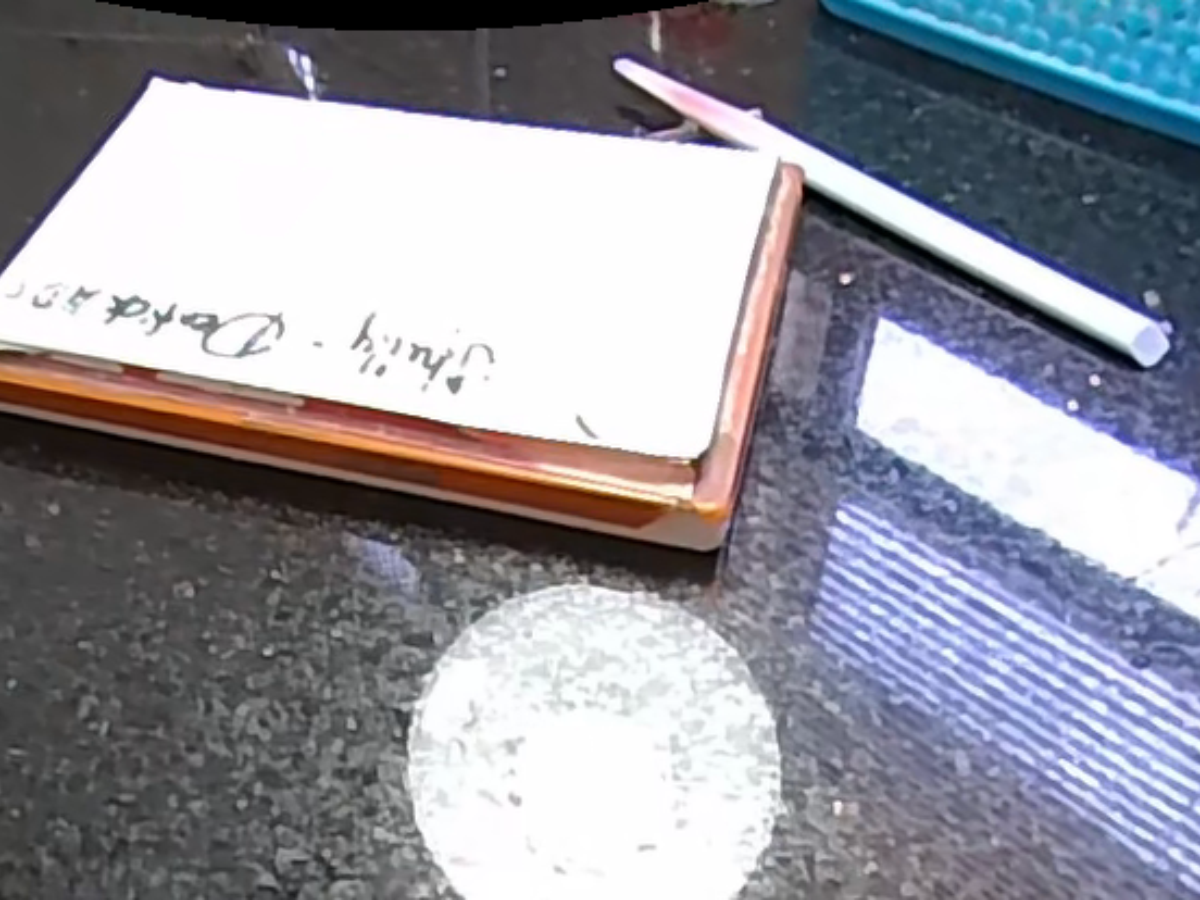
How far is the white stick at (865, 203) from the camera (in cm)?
28.1
